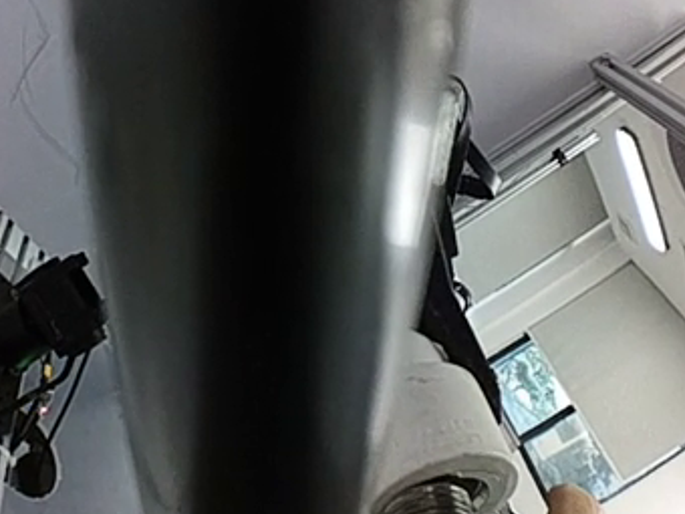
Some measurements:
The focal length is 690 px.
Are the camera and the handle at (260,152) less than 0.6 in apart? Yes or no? No
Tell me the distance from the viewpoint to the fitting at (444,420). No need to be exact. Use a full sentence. The camera is separated from the fitting at (444,420) by 6 in.
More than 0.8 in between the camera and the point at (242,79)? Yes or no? Yes
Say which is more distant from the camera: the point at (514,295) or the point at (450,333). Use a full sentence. Out of the point at (514,295) and the point at (450,333), the one further from the camera is the point at (514,295).
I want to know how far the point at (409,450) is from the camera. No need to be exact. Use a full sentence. The point at (409,450) has a depth from the camera of 6 in.
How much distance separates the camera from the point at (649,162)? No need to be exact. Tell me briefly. The point at (649,162) is at a depth of 154 in.
